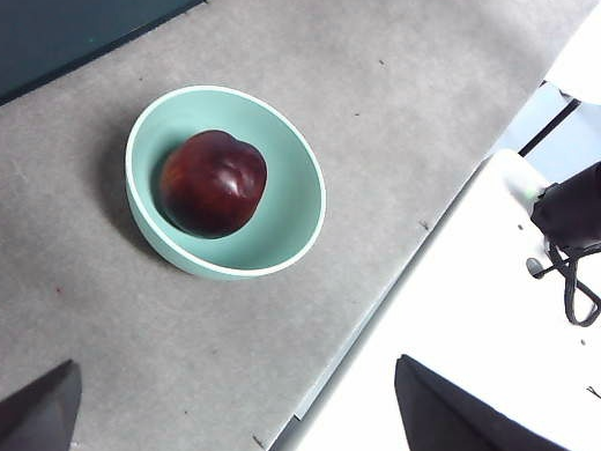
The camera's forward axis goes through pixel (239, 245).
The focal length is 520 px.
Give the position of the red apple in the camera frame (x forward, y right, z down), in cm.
(28.7, -1.4, -3.9)
